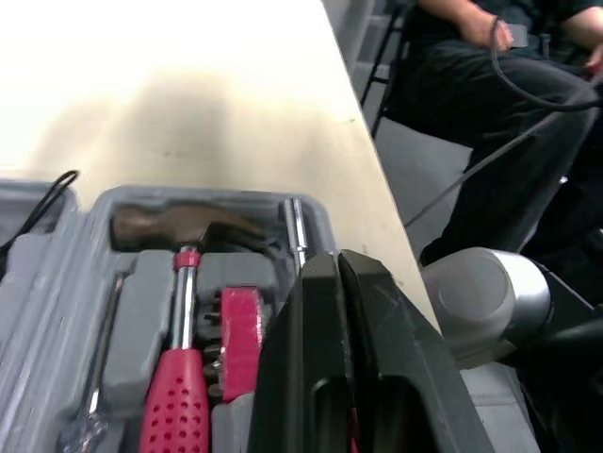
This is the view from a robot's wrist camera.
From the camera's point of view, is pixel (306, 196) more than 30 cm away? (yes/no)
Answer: no
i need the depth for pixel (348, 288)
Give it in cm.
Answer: Maybe 7.6 cm.
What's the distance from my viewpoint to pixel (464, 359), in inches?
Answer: I'd estimate 12.3 in.
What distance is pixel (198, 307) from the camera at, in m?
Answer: Roughly 0.155 m.
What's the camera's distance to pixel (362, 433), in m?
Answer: Maybe 0.064 m.
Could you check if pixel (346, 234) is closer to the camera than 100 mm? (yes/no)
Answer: no
